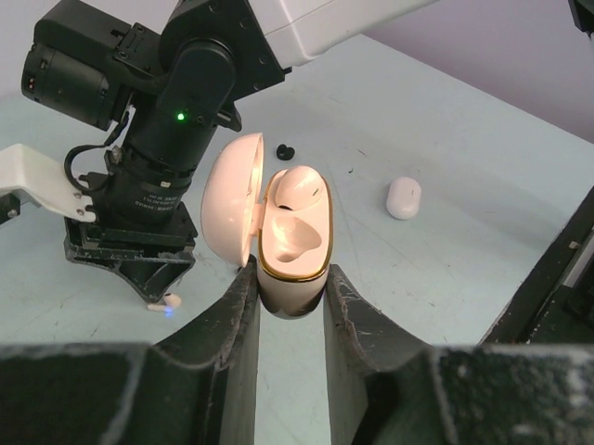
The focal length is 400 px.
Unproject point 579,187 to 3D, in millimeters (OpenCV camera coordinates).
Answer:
(407, -50, 564)

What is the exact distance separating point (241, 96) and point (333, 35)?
0.069 metres

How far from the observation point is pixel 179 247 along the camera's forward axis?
0.336 meters

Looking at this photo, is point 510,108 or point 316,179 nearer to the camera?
point 316,179

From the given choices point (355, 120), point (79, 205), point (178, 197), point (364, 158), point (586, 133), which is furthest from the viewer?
point (586, 133)

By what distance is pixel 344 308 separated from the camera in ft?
0.329

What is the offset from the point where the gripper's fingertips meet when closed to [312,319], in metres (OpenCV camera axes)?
(0.016, 0.078, 0.247)

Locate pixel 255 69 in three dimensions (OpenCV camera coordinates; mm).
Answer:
(-25, -92, 239)

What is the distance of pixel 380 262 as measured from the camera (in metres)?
0.449

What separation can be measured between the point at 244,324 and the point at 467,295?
1.292ft

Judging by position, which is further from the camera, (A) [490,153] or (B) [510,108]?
(B) [510,108]

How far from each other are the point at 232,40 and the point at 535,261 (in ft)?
1.401

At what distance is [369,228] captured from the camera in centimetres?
48.2

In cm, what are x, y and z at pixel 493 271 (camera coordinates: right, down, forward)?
(22.5, 5.6, 45.3)

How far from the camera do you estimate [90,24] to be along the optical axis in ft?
0.799

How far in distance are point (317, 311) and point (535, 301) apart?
9.63 inches

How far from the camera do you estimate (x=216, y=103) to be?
0.253m

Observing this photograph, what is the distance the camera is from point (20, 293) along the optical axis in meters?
0.393

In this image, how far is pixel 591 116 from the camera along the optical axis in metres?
0.665

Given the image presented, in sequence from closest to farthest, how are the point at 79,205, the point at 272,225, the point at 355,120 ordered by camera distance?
the point at 272,225 → the point at 79,205 → the point at 355,120

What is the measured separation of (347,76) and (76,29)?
0.557m

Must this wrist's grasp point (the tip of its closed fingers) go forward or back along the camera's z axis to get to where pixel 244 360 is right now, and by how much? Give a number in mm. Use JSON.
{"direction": "back", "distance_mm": 60}

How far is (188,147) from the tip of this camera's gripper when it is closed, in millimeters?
167

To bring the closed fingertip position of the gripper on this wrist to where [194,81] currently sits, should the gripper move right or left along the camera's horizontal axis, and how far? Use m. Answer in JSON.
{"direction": "left", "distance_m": 0.062}

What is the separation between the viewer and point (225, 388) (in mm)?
68

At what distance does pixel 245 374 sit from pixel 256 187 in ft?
0.192
